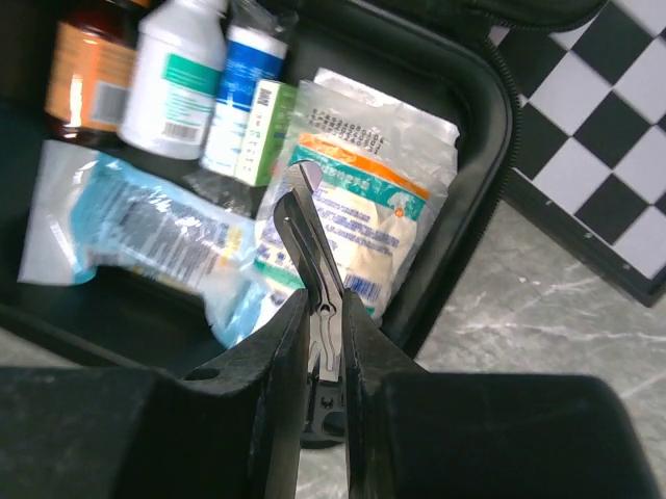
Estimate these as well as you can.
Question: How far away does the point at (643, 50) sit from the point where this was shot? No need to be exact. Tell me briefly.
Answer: The depth of the point at (643, 50) is 9 in.

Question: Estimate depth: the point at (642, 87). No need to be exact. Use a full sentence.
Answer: From the look of it, the point at (642, 87) is 10 in from the camera.

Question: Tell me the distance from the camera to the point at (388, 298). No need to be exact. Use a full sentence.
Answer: The image puts the point at (388, 298) at a depth of 10 in.

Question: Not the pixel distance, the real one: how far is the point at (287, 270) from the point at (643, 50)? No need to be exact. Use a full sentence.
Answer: Measured point to point, the point at (287, 270) and the point at (643, 50) are 10 in apart.

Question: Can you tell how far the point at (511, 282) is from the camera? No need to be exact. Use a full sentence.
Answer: In this image, the depth of the point at (511, 282) is roughly 12 in.

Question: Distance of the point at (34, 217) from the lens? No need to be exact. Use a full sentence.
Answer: Looking through the camera, the point at (34, 217) is about 10 in away.

